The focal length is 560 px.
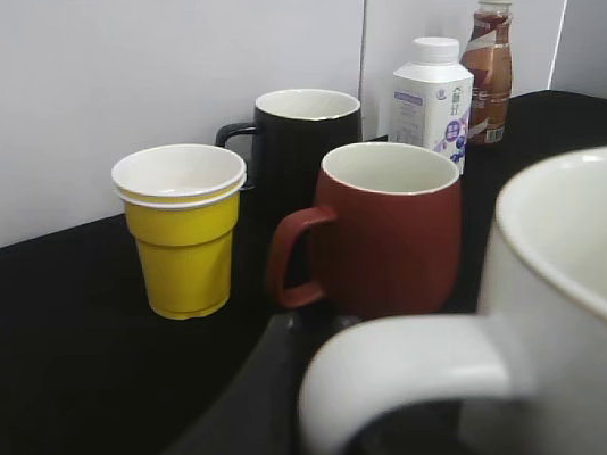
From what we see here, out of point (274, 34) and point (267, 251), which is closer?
point (267, 251)

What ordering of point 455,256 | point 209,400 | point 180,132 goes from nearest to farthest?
point 209,400 → point 455,256 → point 180,132

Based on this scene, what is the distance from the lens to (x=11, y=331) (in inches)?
12.14

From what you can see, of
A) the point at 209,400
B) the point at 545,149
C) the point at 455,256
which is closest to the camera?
the point at 209,400

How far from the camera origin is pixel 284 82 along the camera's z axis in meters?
0.513

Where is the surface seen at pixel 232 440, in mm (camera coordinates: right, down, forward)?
(-9, 27, 73)

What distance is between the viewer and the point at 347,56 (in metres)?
0.553

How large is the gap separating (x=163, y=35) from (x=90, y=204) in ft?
0.457

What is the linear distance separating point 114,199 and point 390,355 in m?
0.396

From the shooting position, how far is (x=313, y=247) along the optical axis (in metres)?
0.326

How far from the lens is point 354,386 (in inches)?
3.06

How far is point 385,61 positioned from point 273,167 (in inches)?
9.76

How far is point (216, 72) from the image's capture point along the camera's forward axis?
461 millimetres

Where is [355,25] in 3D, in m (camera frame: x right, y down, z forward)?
(0.051, -0.199, 0.545)

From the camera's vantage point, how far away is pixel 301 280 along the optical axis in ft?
1.147

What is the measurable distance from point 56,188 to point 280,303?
20.7 cm

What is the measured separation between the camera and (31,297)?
33.6cm

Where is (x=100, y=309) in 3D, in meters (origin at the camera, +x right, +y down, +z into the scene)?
(-0.117, 0.047, 0.326)

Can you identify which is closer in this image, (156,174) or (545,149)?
(156,174)

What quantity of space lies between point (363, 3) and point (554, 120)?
1.024ft

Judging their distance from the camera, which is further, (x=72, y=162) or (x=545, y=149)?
(x=545, y=149)

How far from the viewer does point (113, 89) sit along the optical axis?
1.341 feet

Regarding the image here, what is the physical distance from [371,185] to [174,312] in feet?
0.472
